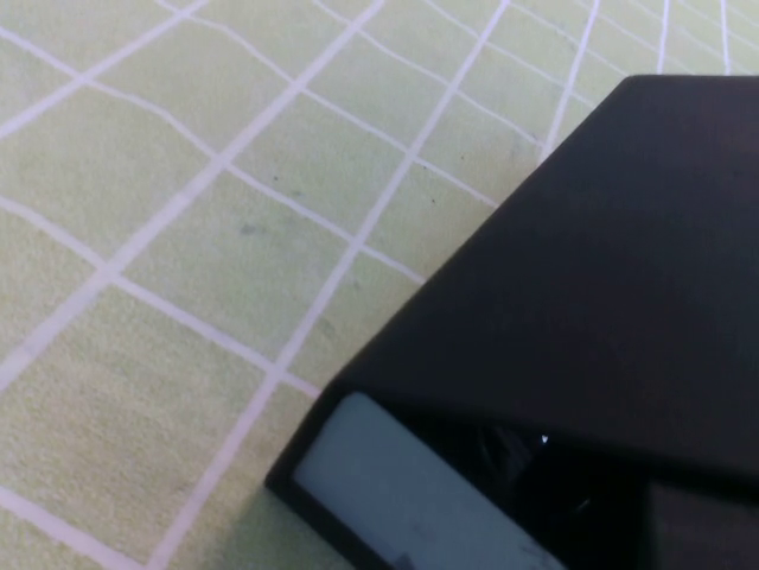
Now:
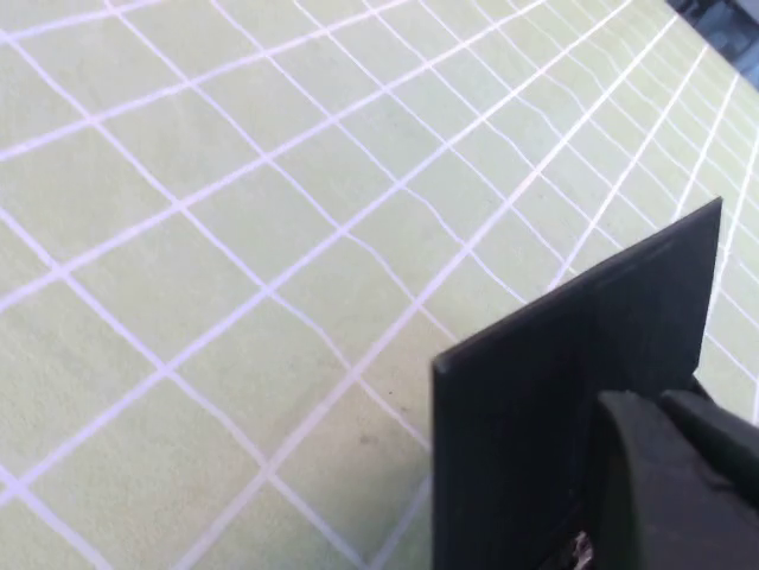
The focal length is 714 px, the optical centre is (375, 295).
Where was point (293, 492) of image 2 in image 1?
[151, 292]
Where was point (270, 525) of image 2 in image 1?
[122, 332]
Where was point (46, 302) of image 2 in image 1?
out of view
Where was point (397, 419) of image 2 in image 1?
[290, 206]
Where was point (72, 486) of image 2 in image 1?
out of view
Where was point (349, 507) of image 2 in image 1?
[236, 303]
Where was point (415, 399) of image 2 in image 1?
[310, 184]
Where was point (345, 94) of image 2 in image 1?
out of view
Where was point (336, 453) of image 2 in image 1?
[208, 246]
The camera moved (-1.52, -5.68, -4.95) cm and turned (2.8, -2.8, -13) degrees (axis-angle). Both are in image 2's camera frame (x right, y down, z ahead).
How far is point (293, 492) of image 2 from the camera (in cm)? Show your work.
In image 1: (151, 292)
Lens distortion: small
Without the rotation = (151, 292) rotated by (-2.8, 2.8, 13) degrees = (191, 281)
Parallax in y = 281 - 492 = -211 px
Pixels from centre = 281 - 295 = -14 px
Depth = (focal length · move down - pixels from centre · move ahead) / parallax = (714 · (-5.68) - (-14) · (-4.95)) / (-211) = (-4055.52 - 69.3) / (-211) = -4124.82 / (-211) = 19.5 cm
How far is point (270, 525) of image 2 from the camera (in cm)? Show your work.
In image 1: (122, 332)
Lens distortion: small
Without the rotation = (122, 332) rotated by (-2.8, 2.8, 13) degrees = (154, 313)
Parallax in y = 313 - 525 = -212 px
Pixels from centre = 313 - 295 = 18 px
Depth = (focal length · move down - pixels from centre · move ahead) / parallax = (714 · (-5.68) - 18 · (-4.95)) / (-212) = (-4055.52 - (-89.1)) / (-212) = -3966.42 / (-212) = 18.7 cm
